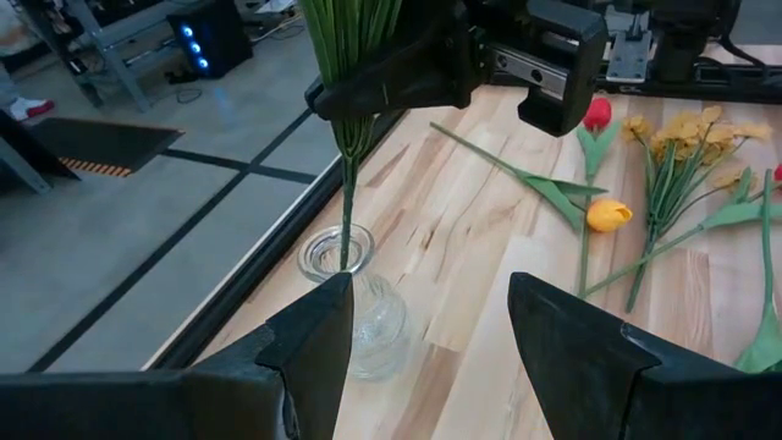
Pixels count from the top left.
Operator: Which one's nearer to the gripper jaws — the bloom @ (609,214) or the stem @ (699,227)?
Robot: bloom
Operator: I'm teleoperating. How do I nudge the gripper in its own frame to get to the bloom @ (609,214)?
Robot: right 19.9 cm, down 6.8 cm and forward 27.1 cm
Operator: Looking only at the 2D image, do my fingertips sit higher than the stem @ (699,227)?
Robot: no
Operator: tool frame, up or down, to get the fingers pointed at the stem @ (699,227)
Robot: down
